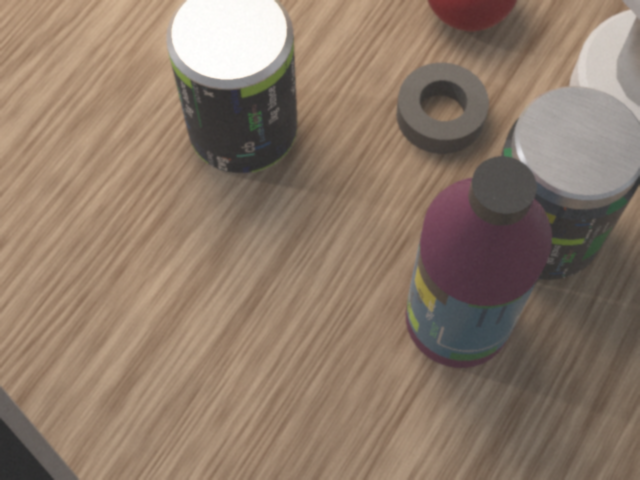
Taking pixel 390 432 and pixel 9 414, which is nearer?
pixel 9 414

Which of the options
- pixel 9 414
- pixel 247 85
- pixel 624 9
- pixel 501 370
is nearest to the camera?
pixel 9 414

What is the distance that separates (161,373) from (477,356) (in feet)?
0.624

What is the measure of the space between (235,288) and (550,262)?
0.638ft

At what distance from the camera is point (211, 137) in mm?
629

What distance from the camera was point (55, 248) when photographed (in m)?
0.648

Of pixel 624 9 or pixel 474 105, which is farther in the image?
pixel 624 9

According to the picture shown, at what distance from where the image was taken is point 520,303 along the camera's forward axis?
1.753ft

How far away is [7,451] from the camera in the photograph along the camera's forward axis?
499 millimetres

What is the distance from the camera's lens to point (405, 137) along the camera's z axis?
681mm

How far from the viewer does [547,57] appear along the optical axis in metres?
0.708

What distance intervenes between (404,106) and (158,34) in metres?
0.186

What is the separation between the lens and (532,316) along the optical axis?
0.628m

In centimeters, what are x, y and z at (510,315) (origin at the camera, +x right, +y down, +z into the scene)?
(10.2, 4.1, 54.4)

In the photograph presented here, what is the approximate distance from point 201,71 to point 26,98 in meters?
0.182

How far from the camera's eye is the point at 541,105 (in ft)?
1.838

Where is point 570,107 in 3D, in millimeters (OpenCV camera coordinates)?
(139, -73, 560)
